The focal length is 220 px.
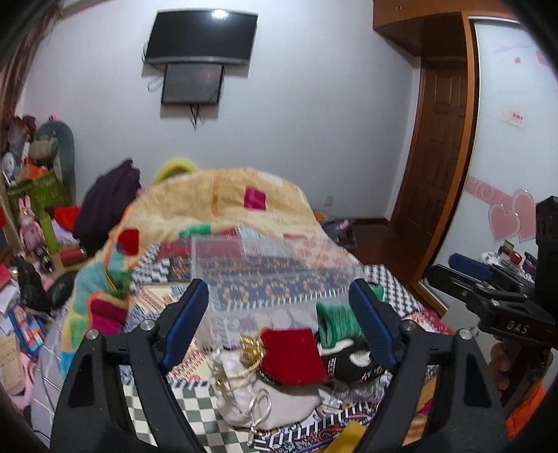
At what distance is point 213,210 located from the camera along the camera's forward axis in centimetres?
70.2

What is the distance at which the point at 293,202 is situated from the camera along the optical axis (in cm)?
86.3

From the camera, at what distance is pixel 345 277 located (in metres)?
0.425

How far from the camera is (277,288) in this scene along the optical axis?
0.362 m

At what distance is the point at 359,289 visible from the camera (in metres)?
0.098

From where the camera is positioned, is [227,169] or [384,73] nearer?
[227,169]

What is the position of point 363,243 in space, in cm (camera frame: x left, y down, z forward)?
(-77.9, 17.4, 187.6)

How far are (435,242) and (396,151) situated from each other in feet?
4.122

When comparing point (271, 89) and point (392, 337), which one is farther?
point (271, 89)

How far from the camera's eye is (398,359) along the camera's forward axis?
5.5cm

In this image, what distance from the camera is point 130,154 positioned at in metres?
1.206

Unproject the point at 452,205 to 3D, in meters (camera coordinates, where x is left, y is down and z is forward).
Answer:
(-1.025, -0.116, 0.965)

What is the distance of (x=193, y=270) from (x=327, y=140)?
168.3cm

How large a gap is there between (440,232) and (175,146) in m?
1.845

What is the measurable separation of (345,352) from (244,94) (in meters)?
1.556

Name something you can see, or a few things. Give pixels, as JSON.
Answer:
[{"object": "bed", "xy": [200, 411]}]

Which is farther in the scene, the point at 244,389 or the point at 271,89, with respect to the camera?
the point at 271,89

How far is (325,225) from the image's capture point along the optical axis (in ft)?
5.075
